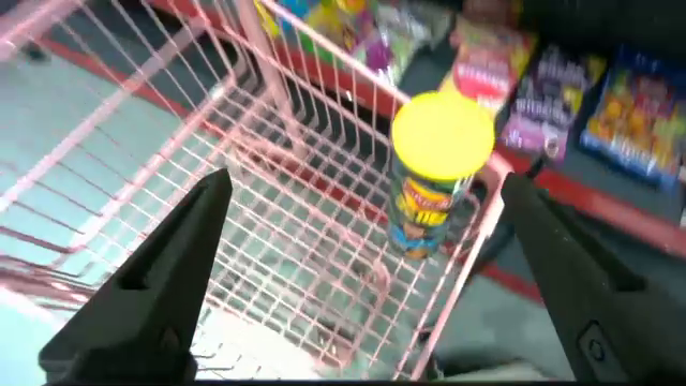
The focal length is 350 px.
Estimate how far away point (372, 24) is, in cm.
68.9
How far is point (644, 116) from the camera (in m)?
0.614
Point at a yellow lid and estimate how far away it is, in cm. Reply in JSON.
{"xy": [442, 129], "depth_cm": 25.7}
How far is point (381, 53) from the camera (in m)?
0.642
